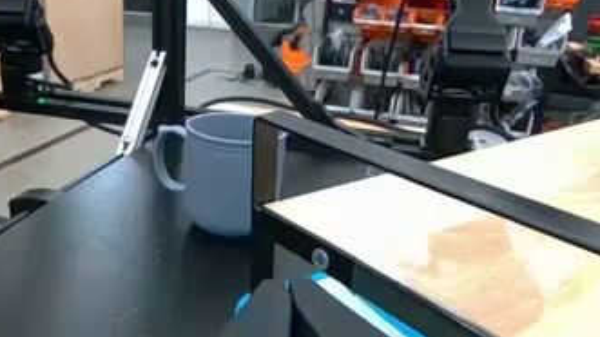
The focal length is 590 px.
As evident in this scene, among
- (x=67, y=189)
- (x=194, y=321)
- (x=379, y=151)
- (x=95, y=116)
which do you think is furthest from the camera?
(x=95, y=116)

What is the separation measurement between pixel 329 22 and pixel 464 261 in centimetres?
224.7

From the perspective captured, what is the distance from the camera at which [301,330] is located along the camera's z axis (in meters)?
0.08

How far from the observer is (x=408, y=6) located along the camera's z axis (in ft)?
7.58

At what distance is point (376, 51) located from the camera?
7.553ft

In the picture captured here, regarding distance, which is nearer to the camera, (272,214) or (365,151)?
(365,151)

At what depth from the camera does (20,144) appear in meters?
3.07

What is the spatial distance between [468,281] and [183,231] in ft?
1.19

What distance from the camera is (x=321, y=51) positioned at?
232.0 centimetres

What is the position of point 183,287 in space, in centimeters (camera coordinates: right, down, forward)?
(-8.6, 8.7, 42.0)

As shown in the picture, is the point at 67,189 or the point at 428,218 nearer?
the point at 428,218

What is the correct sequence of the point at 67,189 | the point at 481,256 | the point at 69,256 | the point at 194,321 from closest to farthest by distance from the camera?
1. the point at 481,256
2. the point at 194,321
3. the point at 69,256
4. the point at 67,189

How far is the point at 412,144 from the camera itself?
763 mm

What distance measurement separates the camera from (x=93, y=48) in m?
3.72

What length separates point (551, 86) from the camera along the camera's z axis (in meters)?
2.46

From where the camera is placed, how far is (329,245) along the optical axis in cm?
19.1

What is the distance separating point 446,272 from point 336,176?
18.97 inches

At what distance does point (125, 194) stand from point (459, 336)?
0.46 metres

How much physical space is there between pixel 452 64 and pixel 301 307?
0.62 metres

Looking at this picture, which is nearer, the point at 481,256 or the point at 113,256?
the point at 481,256

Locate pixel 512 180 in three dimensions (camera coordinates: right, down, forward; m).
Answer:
(0.090, 0.005, 0.266)

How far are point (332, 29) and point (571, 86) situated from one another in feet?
3.28

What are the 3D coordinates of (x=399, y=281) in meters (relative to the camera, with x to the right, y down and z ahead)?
(0.028, 0.033, 0.172)
